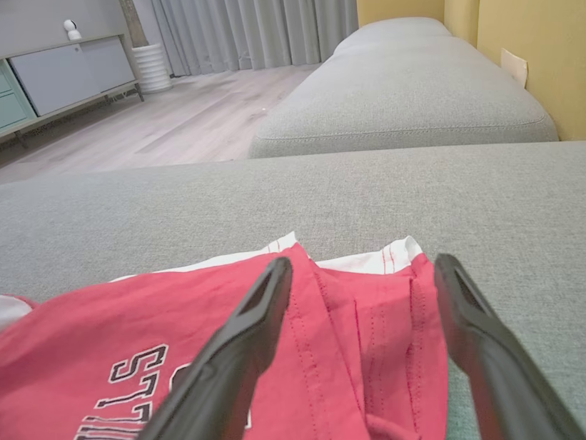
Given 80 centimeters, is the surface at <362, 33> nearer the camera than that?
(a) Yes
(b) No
b
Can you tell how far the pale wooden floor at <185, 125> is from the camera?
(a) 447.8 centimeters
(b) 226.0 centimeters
b
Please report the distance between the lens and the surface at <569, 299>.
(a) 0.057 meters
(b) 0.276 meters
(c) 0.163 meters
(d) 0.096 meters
c
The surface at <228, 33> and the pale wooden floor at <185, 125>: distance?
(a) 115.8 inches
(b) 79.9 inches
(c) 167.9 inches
b
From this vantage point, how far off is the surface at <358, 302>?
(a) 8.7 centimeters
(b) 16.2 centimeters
b
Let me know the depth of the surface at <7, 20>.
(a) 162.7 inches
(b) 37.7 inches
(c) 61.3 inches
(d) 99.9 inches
d
